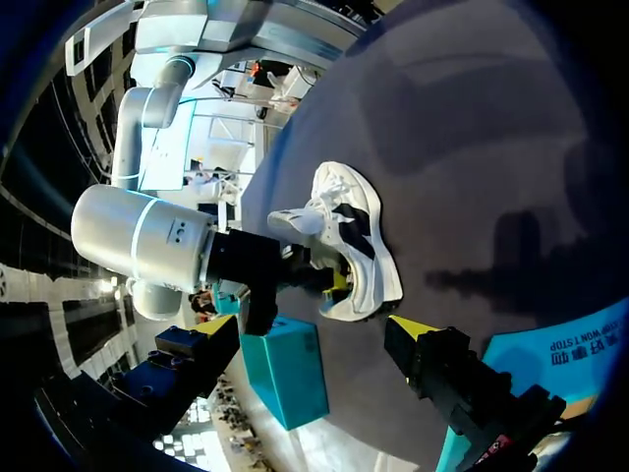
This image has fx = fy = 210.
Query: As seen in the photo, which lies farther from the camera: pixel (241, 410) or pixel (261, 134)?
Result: Pixel (241, 410).
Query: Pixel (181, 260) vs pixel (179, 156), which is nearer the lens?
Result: Pixel (181, 260) is the nearer one.
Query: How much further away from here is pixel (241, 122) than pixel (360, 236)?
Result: Around 9.1 feet deeper.
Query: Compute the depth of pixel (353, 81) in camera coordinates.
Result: I'd estimate 1.2 feet.
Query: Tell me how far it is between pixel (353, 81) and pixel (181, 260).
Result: roughly 1.5 feet
